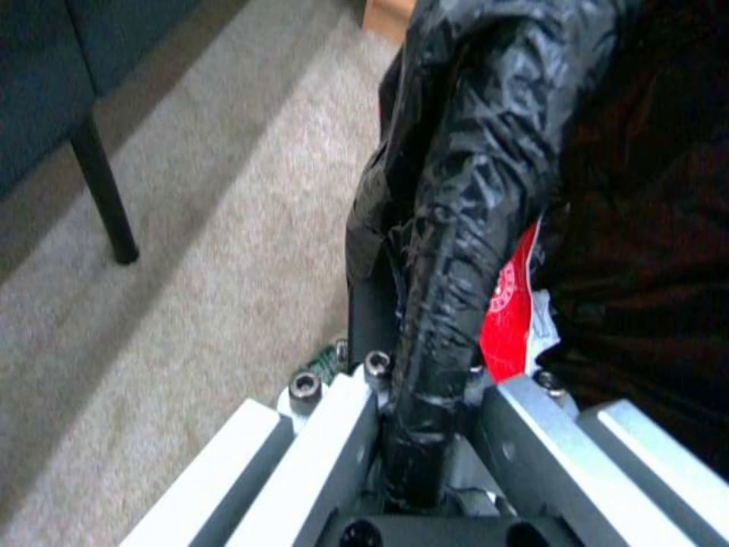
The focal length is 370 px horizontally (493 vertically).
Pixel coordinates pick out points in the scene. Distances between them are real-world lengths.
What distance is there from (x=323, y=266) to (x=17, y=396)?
1.149 feet

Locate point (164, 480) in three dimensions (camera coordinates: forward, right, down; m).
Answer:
(0.377, -0.204, 0.161)

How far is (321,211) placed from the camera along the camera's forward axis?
1.900 feet

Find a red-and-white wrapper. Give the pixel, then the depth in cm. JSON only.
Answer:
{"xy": [509, 320], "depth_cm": 28.4}

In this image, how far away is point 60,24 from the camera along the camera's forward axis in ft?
0.860

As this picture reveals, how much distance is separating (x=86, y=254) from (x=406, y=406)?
51.3 centimetres

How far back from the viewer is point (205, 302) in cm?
46.7

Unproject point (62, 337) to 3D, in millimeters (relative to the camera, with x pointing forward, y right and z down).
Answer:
(408, -333, 56)

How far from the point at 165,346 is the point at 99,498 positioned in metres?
0.128

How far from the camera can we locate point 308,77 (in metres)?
0.710

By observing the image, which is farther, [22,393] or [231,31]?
[231,31]

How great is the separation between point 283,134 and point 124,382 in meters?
0.369

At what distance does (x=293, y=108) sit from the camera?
661mm

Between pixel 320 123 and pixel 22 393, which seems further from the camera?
pixel 320 123

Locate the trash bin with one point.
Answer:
(486, 174)

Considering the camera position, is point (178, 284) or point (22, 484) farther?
point (178, 284)

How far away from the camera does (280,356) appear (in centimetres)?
46.4

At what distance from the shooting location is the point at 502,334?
27.9 centimetres

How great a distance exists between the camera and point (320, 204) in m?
0.584
